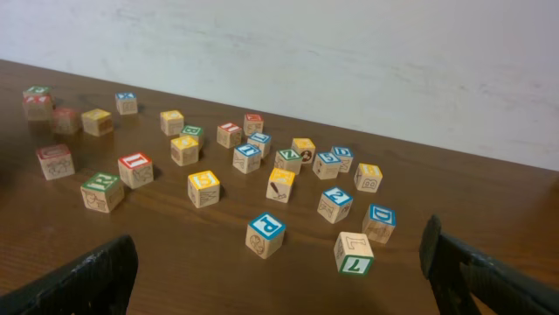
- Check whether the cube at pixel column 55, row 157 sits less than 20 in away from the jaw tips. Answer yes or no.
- yes
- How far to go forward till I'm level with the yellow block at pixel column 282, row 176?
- approx. 10.2 in
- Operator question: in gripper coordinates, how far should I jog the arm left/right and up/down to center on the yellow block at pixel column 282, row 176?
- right by 0.2 in, down by 4.3 in
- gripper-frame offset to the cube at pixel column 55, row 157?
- left by 10.6 in, down by 2.8 in, forward by 9.2 in
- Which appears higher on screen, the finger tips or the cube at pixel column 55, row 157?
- the cube at pixel column 55, row 157
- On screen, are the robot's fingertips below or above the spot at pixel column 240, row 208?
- below
